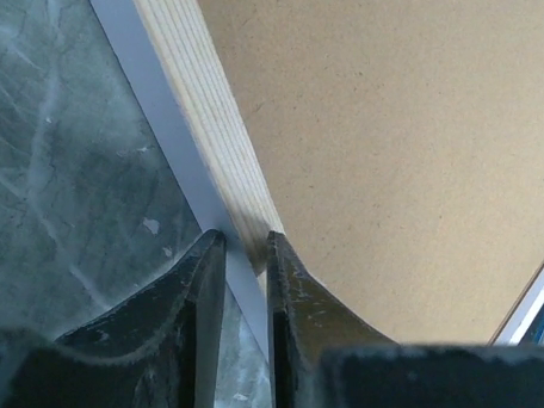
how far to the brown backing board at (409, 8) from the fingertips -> I estimate 10.9 centimeters.
